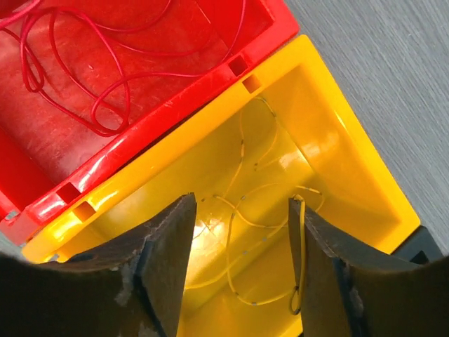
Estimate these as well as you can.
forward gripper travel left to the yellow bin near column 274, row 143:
2.9 inches
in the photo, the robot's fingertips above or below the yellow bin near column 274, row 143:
below
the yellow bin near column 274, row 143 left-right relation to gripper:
right
